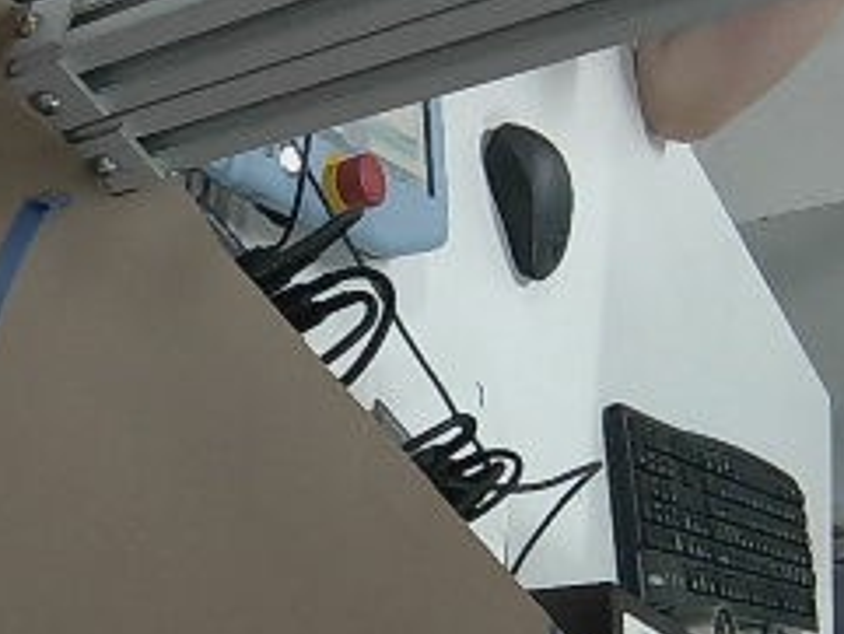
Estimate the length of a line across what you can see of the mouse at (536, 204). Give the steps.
Real span ~ 10.2 cm
Edges: (512, 125), (556, 266)
Span in pixels = sqrt((556 - 512)**2 + (266 - 125)**2) = 148 px
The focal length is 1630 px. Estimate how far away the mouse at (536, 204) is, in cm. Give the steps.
Distance from the camera = focal length * real span / span in pixels = 1630 * 10.2 / 148 = 112.3 cm
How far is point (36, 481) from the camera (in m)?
0.506
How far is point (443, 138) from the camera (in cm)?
97.5
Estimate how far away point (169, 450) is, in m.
0.567
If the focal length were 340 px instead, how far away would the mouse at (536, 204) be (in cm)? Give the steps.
Distance from the camera = focal length * real span / span in pixels = 340 * 10.2 / 148 = 23.4 cm
